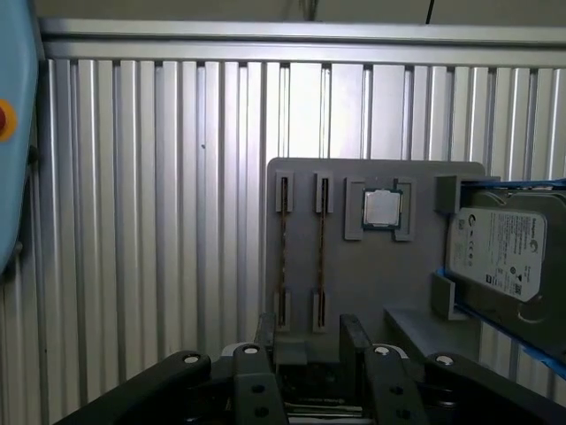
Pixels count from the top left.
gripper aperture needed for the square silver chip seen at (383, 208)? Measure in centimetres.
3.3 centimetres.
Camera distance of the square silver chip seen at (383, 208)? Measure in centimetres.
31.8 centimetres.
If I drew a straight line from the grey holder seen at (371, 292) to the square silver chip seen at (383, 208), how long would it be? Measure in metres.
0.082 metres.
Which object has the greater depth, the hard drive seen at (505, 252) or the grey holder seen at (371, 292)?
The grey holder.
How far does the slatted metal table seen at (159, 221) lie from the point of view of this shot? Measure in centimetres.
33.6 centimetres.
